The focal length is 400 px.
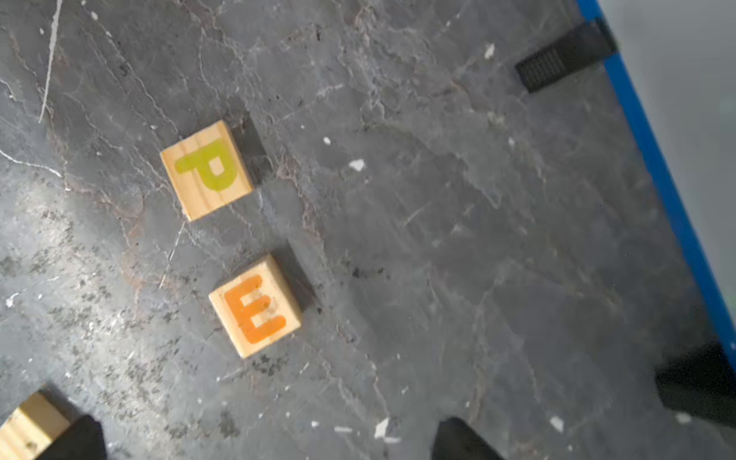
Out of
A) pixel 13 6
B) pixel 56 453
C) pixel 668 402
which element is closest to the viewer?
pixel 56 453

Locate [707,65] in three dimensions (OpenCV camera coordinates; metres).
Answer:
(0.101, -0.048, 0.149)

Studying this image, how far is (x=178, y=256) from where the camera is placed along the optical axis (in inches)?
6.60

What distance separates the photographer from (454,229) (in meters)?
0.186

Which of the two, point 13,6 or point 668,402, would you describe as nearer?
point 13,6

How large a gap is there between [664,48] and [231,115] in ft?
0.503

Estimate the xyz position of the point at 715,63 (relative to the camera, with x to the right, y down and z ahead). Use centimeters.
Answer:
(10.2, -4.8, 14.8)

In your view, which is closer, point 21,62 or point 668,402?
point 21,62

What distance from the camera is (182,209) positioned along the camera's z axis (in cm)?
16.5

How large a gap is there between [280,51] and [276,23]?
0.036 feet

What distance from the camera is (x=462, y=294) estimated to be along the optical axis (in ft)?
0.624

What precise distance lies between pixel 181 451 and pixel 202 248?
0.297ft

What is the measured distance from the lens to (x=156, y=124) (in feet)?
0.522

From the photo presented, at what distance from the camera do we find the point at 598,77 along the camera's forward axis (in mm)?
187

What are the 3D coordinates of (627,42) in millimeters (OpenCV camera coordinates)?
(86, -61, 160)

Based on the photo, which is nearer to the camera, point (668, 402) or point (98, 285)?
point (98, 285)

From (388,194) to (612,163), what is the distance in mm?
92

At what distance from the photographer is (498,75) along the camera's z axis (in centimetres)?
18.1

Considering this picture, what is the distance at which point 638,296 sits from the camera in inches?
7.94

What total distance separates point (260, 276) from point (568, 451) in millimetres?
153

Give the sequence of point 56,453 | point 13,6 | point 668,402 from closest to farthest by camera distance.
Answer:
point 56,453, point 13,6, point 668,402

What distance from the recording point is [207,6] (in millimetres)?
157
